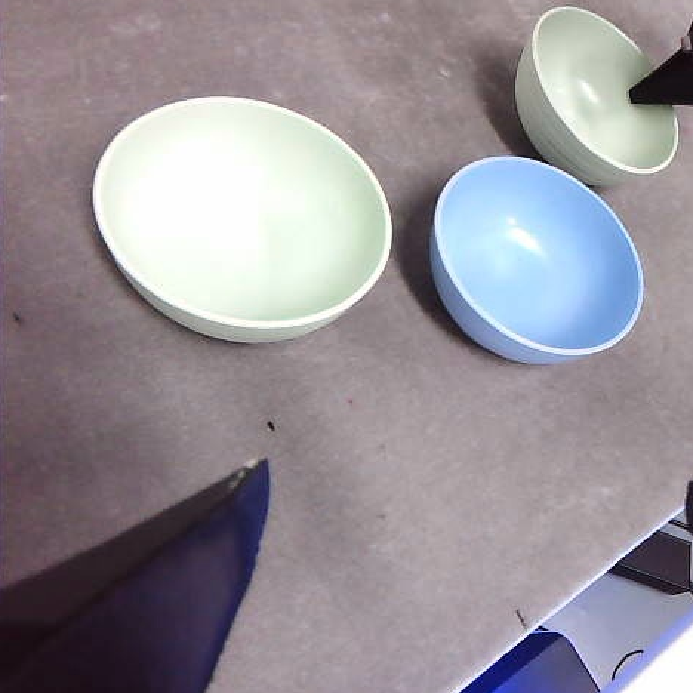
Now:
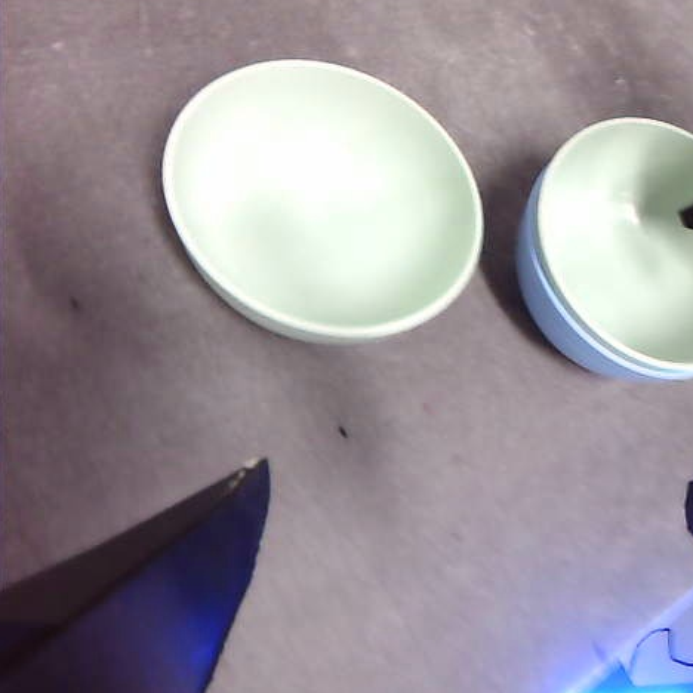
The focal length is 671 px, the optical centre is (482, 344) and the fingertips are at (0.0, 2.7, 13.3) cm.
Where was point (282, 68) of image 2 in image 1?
[199, 104]
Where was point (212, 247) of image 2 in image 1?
[143, 262]
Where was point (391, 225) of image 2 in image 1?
[312, 238]
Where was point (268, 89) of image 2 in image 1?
[189, 124]
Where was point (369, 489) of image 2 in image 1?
[296, 476]
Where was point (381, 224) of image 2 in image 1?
[303, 237]
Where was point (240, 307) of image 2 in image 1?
[171, 312]
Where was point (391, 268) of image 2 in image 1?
[313, 276]
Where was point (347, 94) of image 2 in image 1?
[262, 124]
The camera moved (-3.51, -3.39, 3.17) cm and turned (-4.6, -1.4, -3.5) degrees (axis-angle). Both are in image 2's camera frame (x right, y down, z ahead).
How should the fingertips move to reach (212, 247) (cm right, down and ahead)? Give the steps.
Match in image 1: (143, 262)
Lens distortion: small
Corrected for the turn = (143, 262) rotated by (4.6, 1.4, 3.5) degrees = (166, 188)
Disparity in y = 188 - 247 = -59 px
Pixels from centre = 188 - 344 = -156 px
Depth = (focal length * move down - pixels from centre * move ahead) / disparity = (671 * (-3.39) - (-156) * 3.17) / (-59) = (-2274.69 - (-494.52)) / (-59) = -1780.17 / (-59) = 30.2 cm
Right of the camera = (x - centre x) * depth / focal length = (212 - 482) * 30.2 / 671 = -12.2 cm
Down from the camera = (y - centre y) * depth / focal length = (247 - 344) * 30.2 / 671 = -4.4 cm
From the fingertips = (right, down, depth) - fingertips = (-12.2, -4.4, 30.2) - (0.0, 2.7, 13.3) = (-12.2, -7.1, 16.9) cm
Between the fingers? no
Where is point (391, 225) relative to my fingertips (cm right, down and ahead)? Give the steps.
Match in image 1: (312, 238)
Lens distortion: small
Corrected for the turn = (312, 238) rotated by (4.6, 1.4, 3.5) degrees = (335, 173)
Disparity in x = 335 - 391 = -56 px
Pixels from centre = 335 - 482 = -147 px
Depth = (focal length * move right - pixels from centre * move ahead) / disparity = (671 * (-3.51) - (-147) * 3.17) / (-56) = (-2355.21 - (-465.99)) / (-56) = -1889.22 / (-56) = 33.7 cm
Right of the camera = (x - centre x) * depth / focal length = (391 - 482) * 33.7 / 671 = -4.6 cm
Down from the camera = (y - centre y) * depth / focal length = (225 - 344) * 33.7 / 671 = -6.0 cm
From the fingertips = (right, down, depth) - fingertips = (-4.6, -6.0, 33.7) - (0.0, 2.7, 13.3) = (-4.6, -8.7, 20.4) cm
Between the fingers? no
